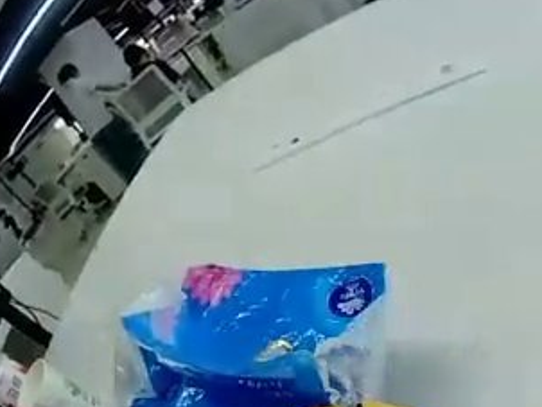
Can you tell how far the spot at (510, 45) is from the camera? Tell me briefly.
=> 0.34 m.
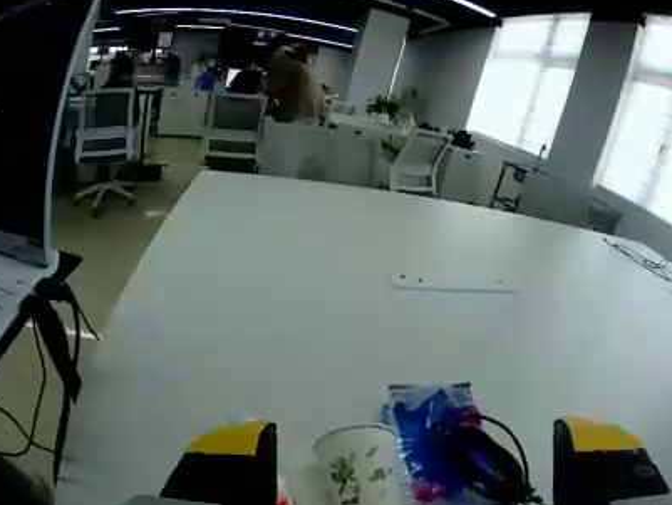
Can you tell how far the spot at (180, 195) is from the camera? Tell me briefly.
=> 2.98 m.
